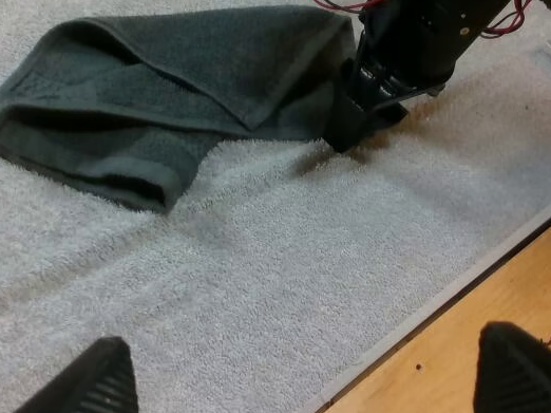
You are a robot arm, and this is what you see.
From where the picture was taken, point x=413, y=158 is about 19.6 inches away.
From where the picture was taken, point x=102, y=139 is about 16.9 inches away.
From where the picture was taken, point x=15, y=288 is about 14.1 inches away.
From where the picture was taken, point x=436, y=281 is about 17.2 inches away.
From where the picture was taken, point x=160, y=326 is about 14.5 inches away.
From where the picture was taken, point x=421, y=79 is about 15.6 inches away.
